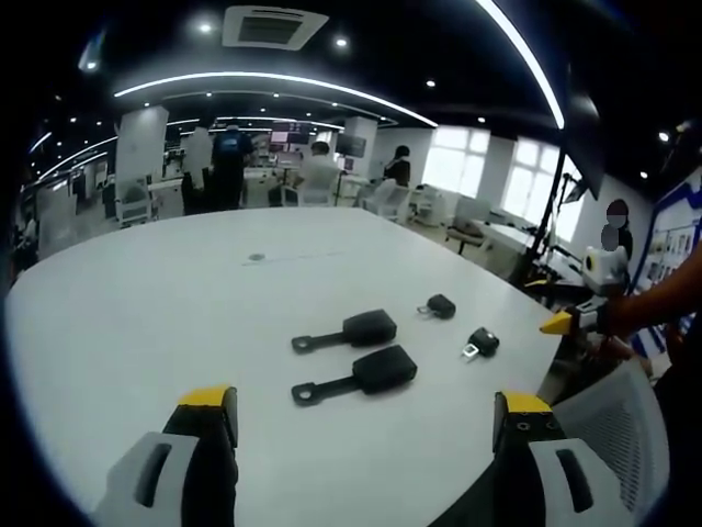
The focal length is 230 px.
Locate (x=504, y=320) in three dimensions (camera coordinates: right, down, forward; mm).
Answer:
(346, 85, 482)

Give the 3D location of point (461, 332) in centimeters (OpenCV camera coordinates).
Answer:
(19.6, 9.2, 41.8)

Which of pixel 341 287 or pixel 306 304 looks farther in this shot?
pixel 341 287

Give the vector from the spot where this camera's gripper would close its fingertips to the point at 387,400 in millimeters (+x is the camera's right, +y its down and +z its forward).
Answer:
(31, 85, 149)

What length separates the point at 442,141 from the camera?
4.881 metres

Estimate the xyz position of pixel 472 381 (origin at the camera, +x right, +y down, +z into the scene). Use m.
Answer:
(0.171, 0.148, 0.305)

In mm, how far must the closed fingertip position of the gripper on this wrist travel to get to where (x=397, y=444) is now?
154

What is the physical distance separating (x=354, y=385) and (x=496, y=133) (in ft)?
19.128

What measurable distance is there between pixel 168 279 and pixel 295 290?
0.990 ft

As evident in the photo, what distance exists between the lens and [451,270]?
27.63 inches

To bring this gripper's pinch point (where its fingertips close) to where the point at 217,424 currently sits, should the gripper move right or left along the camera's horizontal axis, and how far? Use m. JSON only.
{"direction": "left", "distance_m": 0.059}

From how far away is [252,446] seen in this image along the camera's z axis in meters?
0.176

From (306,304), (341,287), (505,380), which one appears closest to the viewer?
(505,380)

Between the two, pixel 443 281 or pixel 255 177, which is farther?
pixel 255 177

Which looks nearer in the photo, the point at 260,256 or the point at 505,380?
the point at 505,380

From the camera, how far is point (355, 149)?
4.523 metres

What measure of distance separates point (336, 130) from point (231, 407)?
725.9 centimetres

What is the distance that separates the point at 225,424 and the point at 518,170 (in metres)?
5.506

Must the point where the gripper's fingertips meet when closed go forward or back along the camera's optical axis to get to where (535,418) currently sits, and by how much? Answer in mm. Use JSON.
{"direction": "back", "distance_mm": 51}

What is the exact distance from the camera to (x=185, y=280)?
1.313 ft

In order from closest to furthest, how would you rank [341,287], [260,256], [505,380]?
[505,380]
[341,287]
[260,256]

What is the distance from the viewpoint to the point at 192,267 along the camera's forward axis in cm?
45.1

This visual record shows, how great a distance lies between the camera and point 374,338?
1.121 feet

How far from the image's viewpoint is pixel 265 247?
61.3 cm

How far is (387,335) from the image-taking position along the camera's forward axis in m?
0.351

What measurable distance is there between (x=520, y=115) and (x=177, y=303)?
5.362 m

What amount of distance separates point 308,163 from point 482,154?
4057 mm
